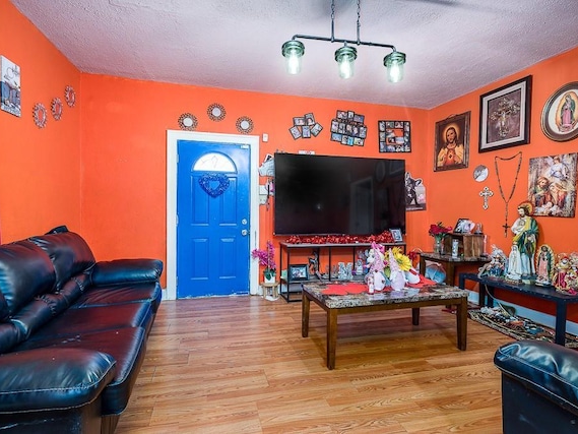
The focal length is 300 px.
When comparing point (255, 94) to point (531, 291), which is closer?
point (531, 291)

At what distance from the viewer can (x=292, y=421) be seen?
167 centimetres

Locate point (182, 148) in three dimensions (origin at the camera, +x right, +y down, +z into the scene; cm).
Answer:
(-136, -86, 377)

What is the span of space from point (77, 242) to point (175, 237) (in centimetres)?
128

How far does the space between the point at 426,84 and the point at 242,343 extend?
3.64 metres

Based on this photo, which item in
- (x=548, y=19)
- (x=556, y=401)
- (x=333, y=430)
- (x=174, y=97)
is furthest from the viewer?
(x=174, y=97)

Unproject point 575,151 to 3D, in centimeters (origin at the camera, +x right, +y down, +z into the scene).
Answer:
(267, -61, 294)

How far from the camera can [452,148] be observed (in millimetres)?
4303

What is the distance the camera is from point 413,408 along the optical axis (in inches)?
71.6

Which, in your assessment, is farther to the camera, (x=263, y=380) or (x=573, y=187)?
(x=573, y=187)

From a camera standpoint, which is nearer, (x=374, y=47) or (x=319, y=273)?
(x=374, y=47)

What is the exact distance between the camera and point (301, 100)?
4191 millimetres

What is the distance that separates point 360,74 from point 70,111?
10.7 feet

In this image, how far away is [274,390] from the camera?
6.37 feet

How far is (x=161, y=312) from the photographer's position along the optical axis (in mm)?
3298

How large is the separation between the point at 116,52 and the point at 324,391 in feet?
11.6

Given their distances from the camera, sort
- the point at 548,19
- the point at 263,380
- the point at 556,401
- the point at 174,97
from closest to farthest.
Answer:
the point at 556,401, the point at 263,380, the point at 548,19, the point at 174,97

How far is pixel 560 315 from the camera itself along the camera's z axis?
103 inches

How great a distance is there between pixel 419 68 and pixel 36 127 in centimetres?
382

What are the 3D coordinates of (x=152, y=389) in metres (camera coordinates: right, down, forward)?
(-0.88, 1.11, 1.90)

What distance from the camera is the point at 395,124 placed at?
459 cm

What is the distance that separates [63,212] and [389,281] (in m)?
3.31

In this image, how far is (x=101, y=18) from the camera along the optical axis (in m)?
2.43
